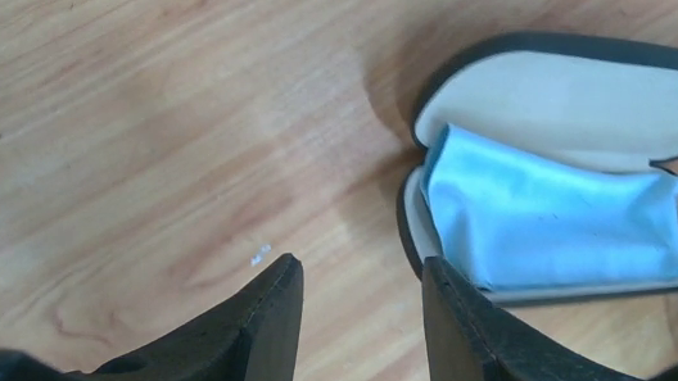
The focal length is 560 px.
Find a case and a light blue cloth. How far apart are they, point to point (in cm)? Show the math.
Case: pixel (608, 104), depth ≈ 20.6 cm
Light blue cloth: pixel (543, 222), depth ≈ 21.6 cm
Difference in the image plane ≈ 4.9 cm
Depth difference = 21.6 - 20.6 = 1.0 cm
Distance = √(difference in the image plane² + depth difference²) = √(4.9² + 1.0²) = 5.0 cm
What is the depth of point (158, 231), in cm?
19.1
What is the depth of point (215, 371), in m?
0.069
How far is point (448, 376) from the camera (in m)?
0.099
